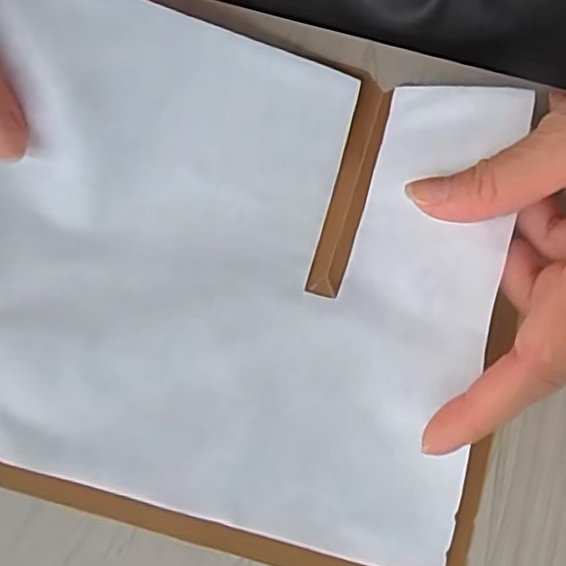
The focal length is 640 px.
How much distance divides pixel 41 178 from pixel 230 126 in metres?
0.073

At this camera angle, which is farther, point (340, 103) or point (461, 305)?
point (340, 103)

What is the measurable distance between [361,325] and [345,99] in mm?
94

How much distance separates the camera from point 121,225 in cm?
25.9

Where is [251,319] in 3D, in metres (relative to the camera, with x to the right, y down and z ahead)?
(-0.011, 0.013, 0.255)

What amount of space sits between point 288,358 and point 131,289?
6.7 centimetres

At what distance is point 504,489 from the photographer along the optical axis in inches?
9.12

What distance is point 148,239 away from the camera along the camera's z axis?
0.260 metres

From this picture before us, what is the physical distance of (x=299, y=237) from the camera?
0.847 feet

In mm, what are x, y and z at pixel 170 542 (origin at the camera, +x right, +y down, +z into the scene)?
(-38, 90, 242)

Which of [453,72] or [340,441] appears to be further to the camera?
[453,72]

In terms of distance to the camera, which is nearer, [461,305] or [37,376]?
[461,305]

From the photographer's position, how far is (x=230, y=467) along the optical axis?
0.244 m

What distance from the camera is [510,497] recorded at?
231 mm

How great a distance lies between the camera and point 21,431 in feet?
0.826

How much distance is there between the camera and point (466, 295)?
229mm

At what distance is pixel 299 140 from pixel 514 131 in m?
0.086

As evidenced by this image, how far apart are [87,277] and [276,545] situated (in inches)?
4.78

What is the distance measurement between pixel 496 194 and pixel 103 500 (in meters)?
0.175

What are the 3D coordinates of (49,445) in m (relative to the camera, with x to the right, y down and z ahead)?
(-0.082, 0.057, 0.250)

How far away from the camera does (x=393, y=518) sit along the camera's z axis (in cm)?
22.9
